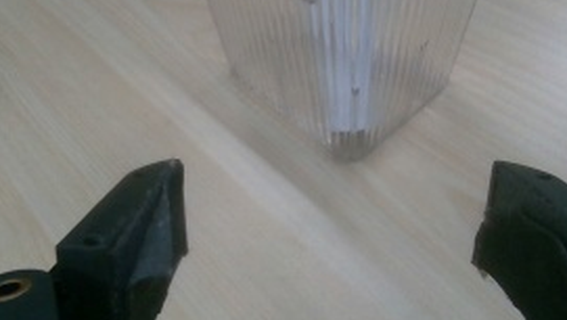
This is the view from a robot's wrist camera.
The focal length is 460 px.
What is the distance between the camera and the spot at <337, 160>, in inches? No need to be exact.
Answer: 9 inches
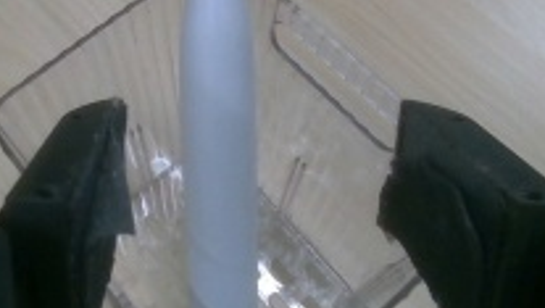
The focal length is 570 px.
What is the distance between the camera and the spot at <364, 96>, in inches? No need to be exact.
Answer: 7 inches
